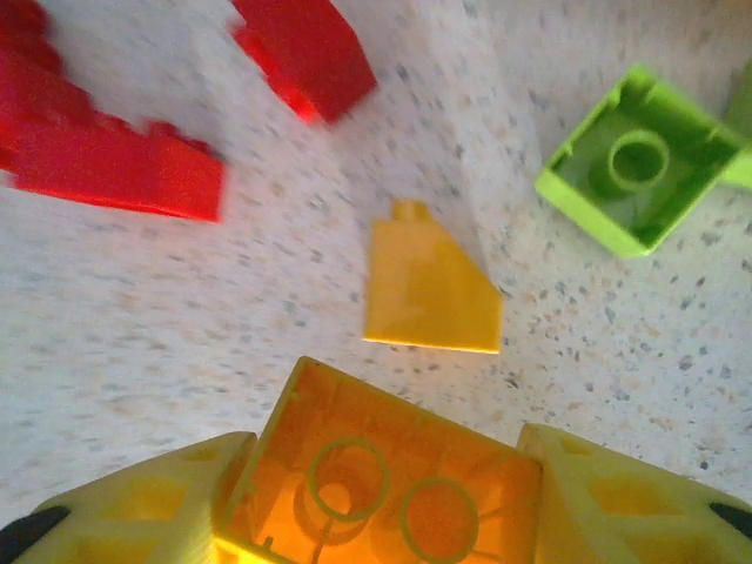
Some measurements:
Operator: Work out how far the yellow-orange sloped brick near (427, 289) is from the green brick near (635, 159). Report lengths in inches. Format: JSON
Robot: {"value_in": 2.3}
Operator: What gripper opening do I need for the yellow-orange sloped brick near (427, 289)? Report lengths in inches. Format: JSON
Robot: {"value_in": 1.1}
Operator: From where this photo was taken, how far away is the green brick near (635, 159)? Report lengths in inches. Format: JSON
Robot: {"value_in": 4.3}
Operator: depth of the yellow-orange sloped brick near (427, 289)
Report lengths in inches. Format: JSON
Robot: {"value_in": 4.1}
